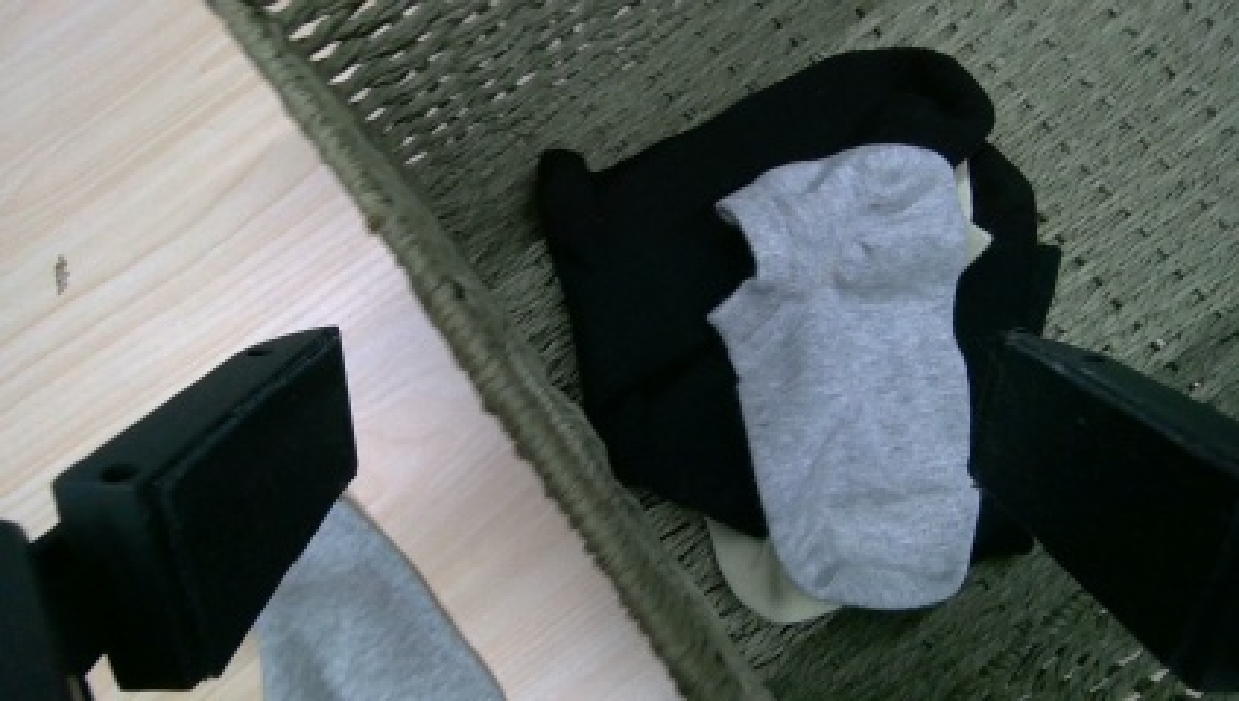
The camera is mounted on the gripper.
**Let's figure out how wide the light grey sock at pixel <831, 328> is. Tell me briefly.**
69 mm wide.

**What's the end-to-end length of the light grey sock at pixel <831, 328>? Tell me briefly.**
around 130 mm

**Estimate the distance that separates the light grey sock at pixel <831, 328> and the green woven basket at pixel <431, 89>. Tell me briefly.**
Best guess: 145 mm.

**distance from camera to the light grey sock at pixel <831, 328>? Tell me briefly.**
Roughly 193 mm from the viewpoint.

